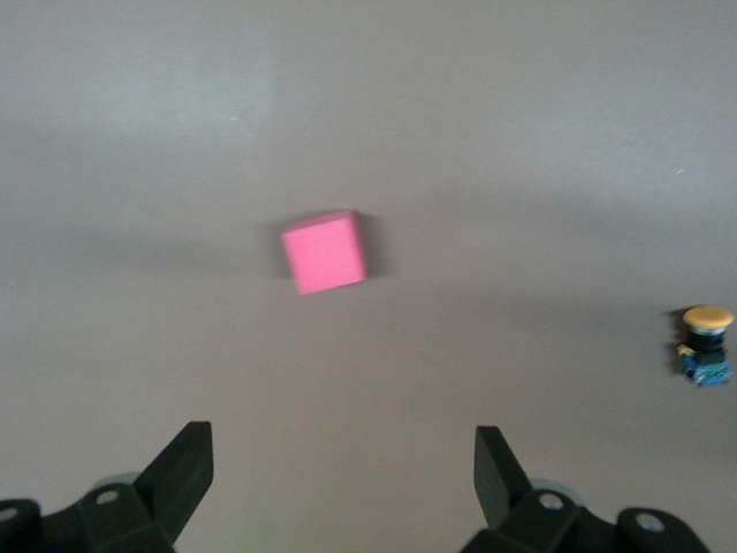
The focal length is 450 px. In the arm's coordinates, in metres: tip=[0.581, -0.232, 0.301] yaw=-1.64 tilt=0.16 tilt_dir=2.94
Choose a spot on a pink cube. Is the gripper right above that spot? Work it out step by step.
Pink cube: at (324, 244)
Going straight down, the gripper lands at: (368, 268)
Gap right in the image ≈ -0.037 m
Gap up in the image ≈ 0.036 m
Image right, in the arm's axes = (cos(yaw), sin(yaw)) = (cos(-1.64), sin(-1.64)) = (-0.069, -0.998)
Image up, in the arm's axes = (-sin(yaw), cos(yaw)) = (0.998, -0.069)
Move = gap right × image right + gap up × image up = -0.037 × (-0.069, -0.998) + 0.036 × (0.998, -0.069) = (0.038, 0.034) m
New position = tip + move = (0.581, -0.232) + (0.038, 0.034) = (0.619, -0.198) m
Length of the move = √(0.038² + 0.034²) = 0.051 m
Lined up (within 0.02 m)? 0.051 ≥ 0.02, so no
